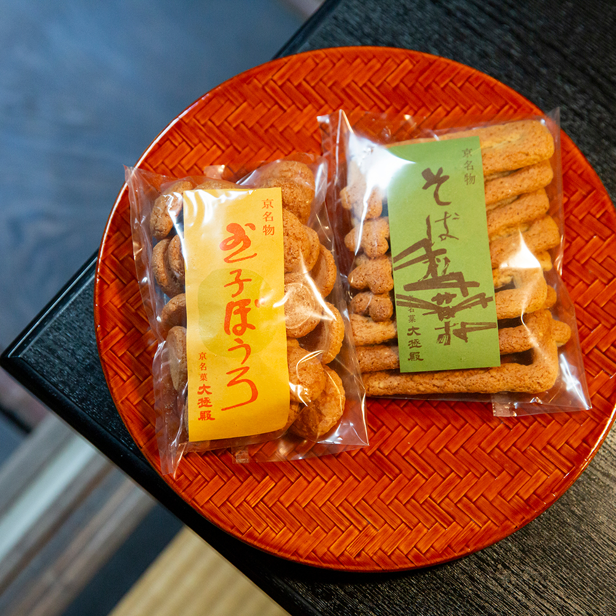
In reality, the plastic package of cookies at (246, 314) is 0.106 m wide.
The span of the round baked cookie at (321, 410) along its longest direction is 0.038 m.
The plastic package of cookies at (246, 314) has a depth from the camera of 0.441 m.
At its longest, the plastic package of cookies at (246, 314) measures roughly 0.164 m.
The camera's distance to the round baked cookie at (321, 410) comes out to 0.456 m.
